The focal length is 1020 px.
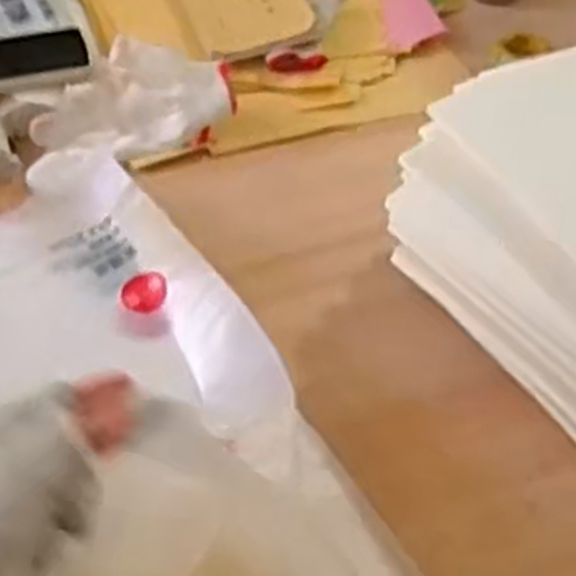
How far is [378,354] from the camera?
805 mm

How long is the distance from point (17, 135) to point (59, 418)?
1.852 ft

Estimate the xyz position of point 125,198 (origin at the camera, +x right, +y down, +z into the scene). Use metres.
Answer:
(-0.141, -0.078, 0.882)

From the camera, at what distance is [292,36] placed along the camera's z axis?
106.4cm

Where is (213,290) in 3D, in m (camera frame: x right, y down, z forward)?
(-0.059, 0.002, 0.815)

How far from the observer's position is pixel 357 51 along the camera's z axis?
1073 mm

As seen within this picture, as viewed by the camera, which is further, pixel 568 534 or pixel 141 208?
pixel 141 208

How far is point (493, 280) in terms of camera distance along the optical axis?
0.77m

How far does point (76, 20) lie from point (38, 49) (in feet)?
0.22

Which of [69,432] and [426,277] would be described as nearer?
[69,432]

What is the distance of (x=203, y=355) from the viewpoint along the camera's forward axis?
791 millimetres

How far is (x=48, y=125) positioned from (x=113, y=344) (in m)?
0.26

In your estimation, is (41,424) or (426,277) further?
(426,277)

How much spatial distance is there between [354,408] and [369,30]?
47.0 centimetres

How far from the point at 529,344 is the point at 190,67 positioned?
1.431 ft

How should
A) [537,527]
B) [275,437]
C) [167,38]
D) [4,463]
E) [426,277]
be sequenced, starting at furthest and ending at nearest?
1. [167,38]
2. [426,277]
3. [537,527]
4. [275,437]
5. [4,463]

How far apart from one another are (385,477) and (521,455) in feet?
0.33

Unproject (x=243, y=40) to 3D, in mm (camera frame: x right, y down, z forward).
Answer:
(-47, -260, 1056)

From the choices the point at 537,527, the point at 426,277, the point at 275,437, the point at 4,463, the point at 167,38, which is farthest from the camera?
the point at 167,38

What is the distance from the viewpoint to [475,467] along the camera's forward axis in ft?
2.49

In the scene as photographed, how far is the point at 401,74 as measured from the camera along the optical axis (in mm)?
1071

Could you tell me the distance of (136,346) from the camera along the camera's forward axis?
808 mm

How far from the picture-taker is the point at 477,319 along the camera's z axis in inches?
31.20
